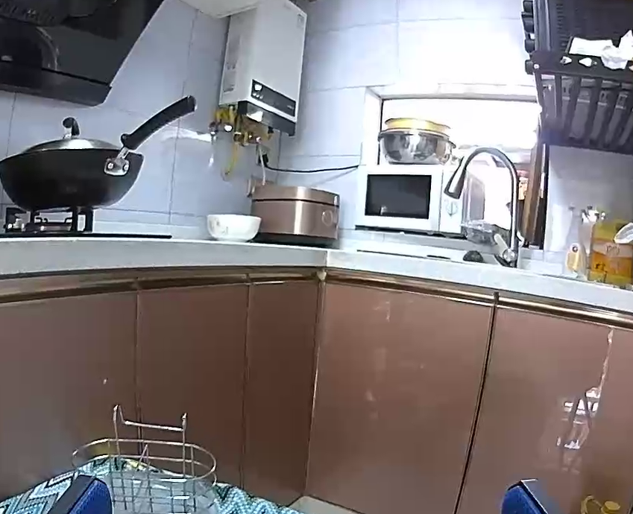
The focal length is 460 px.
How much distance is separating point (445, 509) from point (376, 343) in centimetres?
47.5

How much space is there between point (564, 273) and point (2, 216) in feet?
5.38

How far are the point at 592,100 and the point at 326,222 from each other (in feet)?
3.23

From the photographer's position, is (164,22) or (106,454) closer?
(106,454)

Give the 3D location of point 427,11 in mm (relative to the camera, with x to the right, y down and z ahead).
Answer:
(447, -1031, 1666)

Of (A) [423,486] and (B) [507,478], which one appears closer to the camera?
(B) [507,478]

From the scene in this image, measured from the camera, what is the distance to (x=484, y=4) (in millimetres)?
1551

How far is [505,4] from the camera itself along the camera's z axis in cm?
150.9

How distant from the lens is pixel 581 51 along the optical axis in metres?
0.93

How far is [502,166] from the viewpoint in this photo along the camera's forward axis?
57.80 inches

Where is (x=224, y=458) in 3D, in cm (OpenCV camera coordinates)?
(-19.6, 42.2, 89.3)

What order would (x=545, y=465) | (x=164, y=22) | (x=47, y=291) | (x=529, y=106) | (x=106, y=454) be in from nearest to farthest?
(x=47, y=291)
(x=106, y=454)
(x=545, y=465)
(x=164, y=22)
(x=529, y=106)

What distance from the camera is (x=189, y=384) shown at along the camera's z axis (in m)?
0.80

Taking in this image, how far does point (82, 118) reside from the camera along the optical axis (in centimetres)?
113.9

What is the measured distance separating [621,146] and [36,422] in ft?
5.48

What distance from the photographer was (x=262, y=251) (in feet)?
3.12

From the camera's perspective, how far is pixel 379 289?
1131mm

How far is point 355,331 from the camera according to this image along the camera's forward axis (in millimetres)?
1160

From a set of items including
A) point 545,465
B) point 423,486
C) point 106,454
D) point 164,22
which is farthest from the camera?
point 164,22

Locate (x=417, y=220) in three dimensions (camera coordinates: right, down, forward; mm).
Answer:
(360, -139, 1622)

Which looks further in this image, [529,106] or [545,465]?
[529,106]

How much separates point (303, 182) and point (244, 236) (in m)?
0.48

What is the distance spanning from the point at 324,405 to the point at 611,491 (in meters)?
0.79
